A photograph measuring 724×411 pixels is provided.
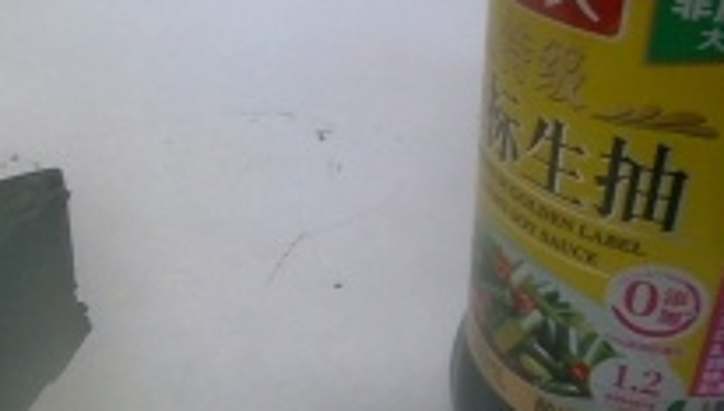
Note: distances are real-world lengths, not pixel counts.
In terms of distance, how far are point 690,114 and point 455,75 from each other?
248 millimetres

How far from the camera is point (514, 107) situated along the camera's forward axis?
11.3 centimetres

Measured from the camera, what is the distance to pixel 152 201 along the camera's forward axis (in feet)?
0.86

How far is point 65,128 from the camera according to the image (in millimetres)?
308

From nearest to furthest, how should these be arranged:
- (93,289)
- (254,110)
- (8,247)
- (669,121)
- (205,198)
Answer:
(8,247) → (669,121) → (93,289) → (205,198) → (254,110)

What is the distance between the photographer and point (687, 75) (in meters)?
0.09

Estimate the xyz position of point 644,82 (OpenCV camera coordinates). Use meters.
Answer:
(0.035, -0.015, 0.095)

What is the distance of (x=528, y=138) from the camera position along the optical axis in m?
0.11

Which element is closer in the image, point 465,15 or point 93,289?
point 93,289

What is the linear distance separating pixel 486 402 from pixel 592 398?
2.5 cm

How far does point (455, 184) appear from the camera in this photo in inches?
10.55

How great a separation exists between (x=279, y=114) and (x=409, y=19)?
0.383 ft

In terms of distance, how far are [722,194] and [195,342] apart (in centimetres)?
14.7

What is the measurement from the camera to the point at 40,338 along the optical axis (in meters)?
0.08

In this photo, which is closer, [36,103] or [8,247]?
[8,247]

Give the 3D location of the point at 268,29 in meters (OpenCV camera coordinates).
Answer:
(-0.048, -0.091, 0.387)

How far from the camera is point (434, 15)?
400 millimetres

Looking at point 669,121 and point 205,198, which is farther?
point 205,198

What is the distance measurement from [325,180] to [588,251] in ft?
0.53

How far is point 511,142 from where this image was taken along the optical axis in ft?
0.39

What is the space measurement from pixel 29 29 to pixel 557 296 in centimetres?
35.8

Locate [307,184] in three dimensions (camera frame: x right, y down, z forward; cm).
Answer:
(-1.9, -0.8, 27.0)

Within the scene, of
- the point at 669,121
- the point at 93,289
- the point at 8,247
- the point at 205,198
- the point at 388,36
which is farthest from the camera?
the point at 388,36
